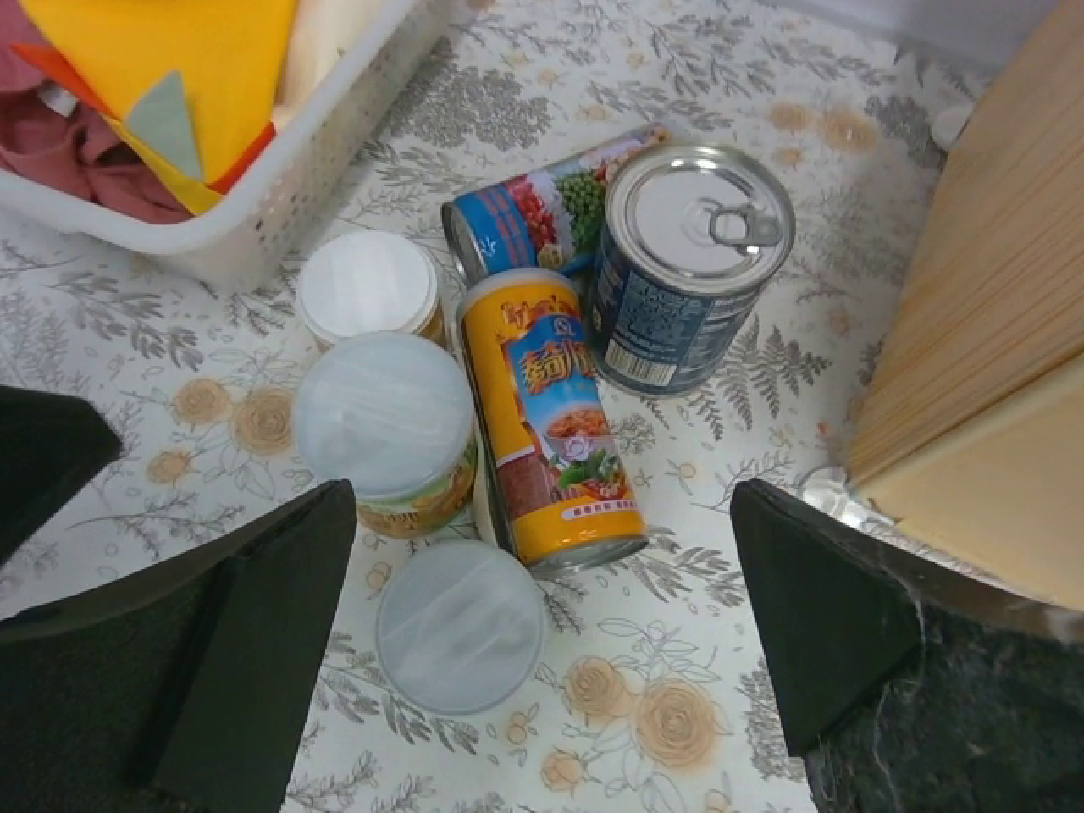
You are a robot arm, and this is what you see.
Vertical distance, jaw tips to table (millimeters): 196
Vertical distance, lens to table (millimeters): 341
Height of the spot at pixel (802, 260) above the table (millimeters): 0
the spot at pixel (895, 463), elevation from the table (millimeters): 68
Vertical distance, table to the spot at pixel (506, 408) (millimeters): 56
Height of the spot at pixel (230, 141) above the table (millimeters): 82
